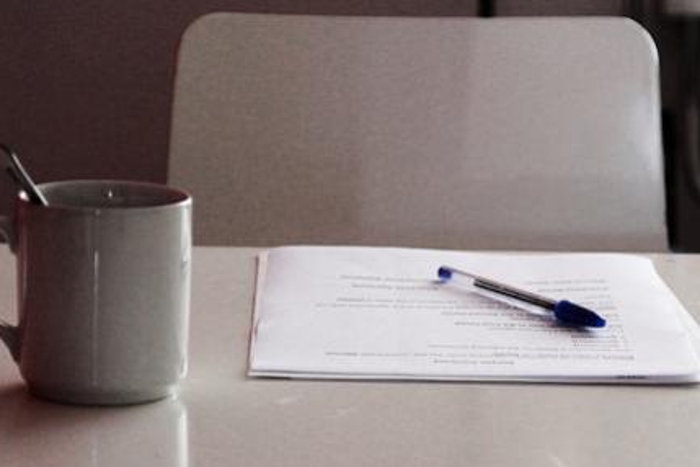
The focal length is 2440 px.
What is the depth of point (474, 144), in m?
1.65
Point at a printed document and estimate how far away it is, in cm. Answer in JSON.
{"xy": [469, 325], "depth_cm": 121.3}
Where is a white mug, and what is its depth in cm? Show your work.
Pixel: (95, 289)
Opposite edges: (77, 182), (115, 404)
Apparent size = √((115 - 77)² + (404 - 182)²) = 225 px
Real size ≈ 9.9 cm
Distance from the camera = focal length × real size / apparent size = 2440 × 9.9 / 225 = 107.4 cm
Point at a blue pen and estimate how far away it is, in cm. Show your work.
Pixel: (522, 296)
Opposite edges: (438, 271), (604, 324)
Apparent size = √((604 - 438)² + (324 - 271)²) = 174 px
Real size ≈ 8.9 cm
Distance from the camera = focal length × real size / apparent size = 2440 × 8.9 / 174 = 124.8 cm
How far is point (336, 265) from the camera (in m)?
1.32
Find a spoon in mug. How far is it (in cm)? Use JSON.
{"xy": [20, 175], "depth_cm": 107.6}
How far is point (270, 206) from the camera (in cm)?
165.1
